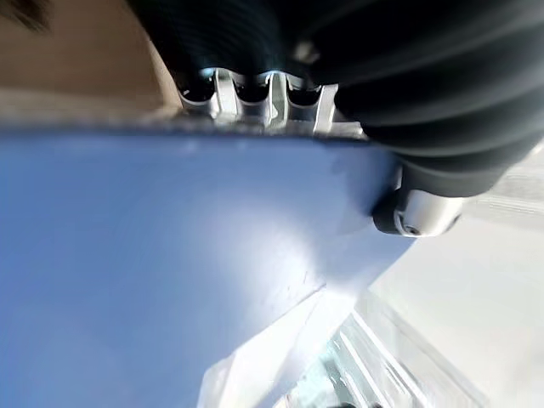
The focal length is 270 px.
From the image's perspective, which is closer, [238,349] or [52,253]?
[52,253]

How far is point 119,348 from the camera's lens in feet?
0.21

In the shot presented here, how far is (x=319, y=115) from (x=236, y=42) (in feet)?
0.22

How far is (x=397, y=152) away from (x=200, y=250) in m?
0.06

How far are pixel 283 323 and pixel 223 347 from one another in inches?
1.14

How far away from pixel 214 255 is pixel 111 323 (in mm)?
26

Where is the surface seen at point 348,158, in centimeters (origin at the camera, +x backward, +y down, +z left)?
(-7.9, -1.8, -2.1)

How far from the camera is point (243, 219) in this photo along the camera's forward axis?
6.6cm

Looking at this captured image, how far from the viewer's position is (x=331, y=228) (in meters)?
0.10

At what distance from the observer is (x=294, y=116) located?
129 mm

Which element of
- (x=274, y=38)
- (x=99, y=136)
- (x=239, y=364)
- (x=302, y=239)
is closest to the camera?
(x=99, y=136)

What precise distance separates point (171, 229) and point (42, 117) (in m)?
0.03

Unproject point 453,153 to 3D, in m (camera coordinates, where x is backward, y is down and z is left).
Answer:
(-0.067, -0.016, -0.044)

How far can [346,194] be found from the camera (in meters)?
0.09

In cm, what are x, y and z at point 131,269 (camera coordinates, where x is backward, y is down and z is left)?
(-5.4, 1.0, 3.0)

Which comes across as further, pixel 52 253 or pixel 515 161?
pixel 515 161

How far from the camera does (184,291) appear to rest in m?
0.07

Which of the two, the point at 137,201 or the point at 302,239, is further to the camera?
the point at 302,239

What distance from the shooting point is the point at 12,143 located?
0.117 ft

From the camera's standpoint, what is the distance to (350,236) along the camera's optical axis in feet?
0.35

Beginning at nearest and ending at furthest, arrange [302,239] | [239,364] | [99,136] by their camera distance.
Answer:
1. [99,136]
2. [302,239]
3. [239,364]

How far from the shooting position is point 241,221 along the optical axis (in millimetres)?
66

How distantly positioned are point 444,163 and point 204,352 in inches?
3.68
